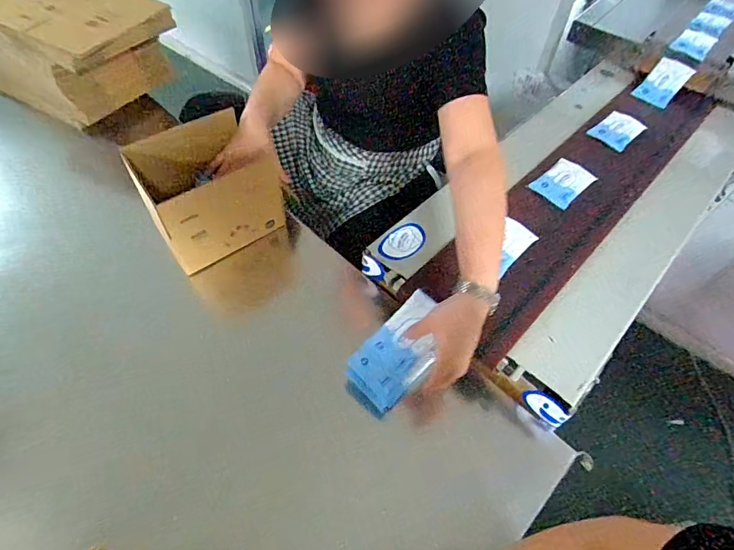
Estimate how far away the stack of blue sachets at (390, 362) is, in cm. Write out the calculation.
Edge pixels: (436, 303), (348, 392)
Physical span ≈ 20.0 cm
Apparent span = √((436 - 348)² + (392 - 303)²) = 125 px
Focal length ≈ 440 px
Distance = focal length × physical span / apparent span = 440 × 20.0 / 125 = 70.4 cm
